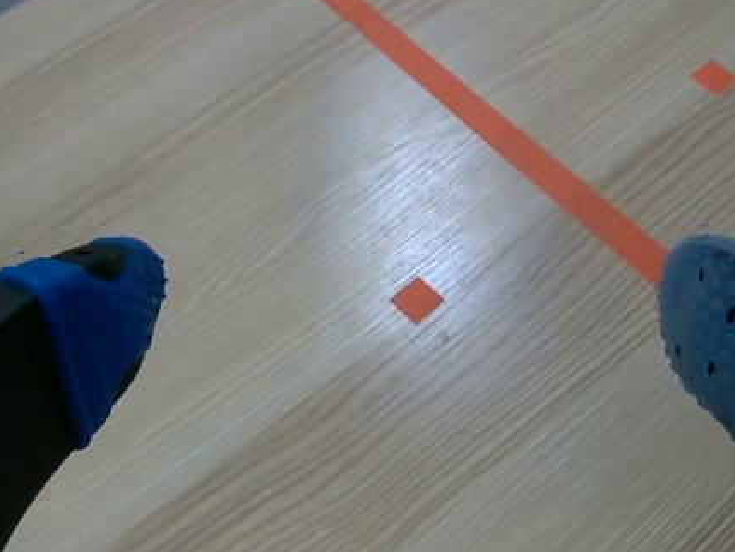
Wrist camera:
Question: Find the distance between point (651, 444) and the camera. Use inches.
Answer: 11.7 inches

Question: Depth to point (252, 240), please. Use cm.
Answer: 37.1 centimeters

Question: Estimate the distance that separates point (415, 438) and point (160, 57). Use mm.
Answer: 304 millimeters

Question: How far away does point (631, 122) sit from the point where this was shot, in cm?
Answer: 36.9 centimeters

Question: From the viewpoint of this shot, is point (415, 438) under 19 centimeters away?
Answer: no

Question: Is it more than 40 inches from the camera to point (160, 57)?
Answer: no

